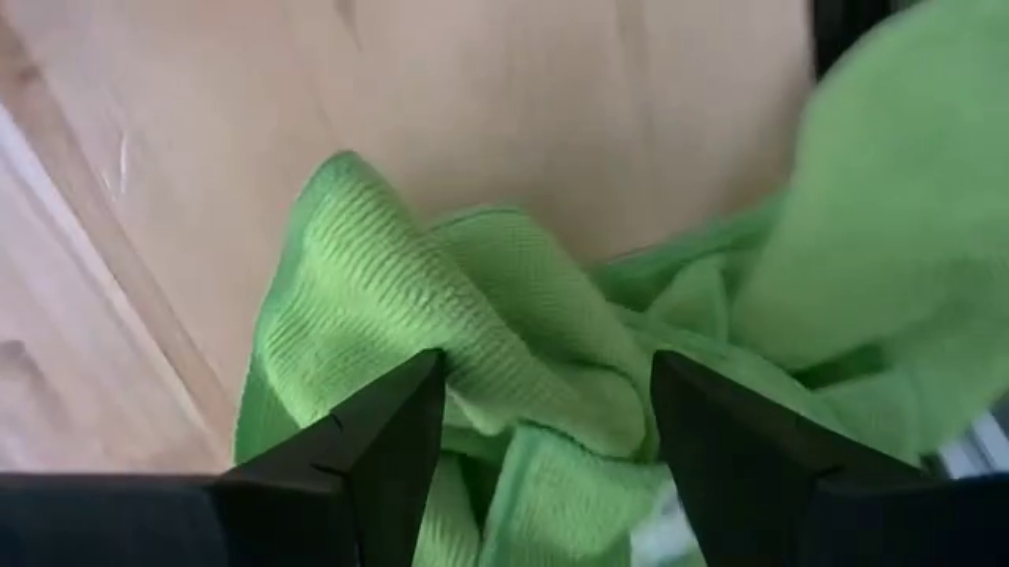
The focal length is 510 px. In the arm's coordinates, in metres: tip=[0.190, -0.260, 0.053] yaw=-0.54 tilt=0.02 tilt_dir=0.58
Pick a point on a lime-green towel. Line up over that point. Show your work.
Lime-green towel: pixel (475, 363)
Where the gripper would land: (554, 369)
Error right in the image ≈ -0.016 m
Error up in the image ≈ 0.004 m
Image right, in the arm's axes = (cos(yaw), sin(yaw)) = (cos(-0.54), sin(-0.54)) = (0.858, -0.514)
Image up, in the arm's axes = (-sin(yaw), cos(yaw)) = (0.514, 0.858)
Move = error right × image right + error up × image up = -0.016 × (0.858, -0.514) + 0.004 × (0.514, 0.858) = (-0.012, 0.012) m
Goal = tip + move = (0.190, -0.260) + (-0.012, 0.012) = (0.178, -0.248) m
Distance to move = √((-0.012)² + 0.012²) = 0.017 m
Already lined up (within 0.02 m)? 0.017 < 0.02, so yes
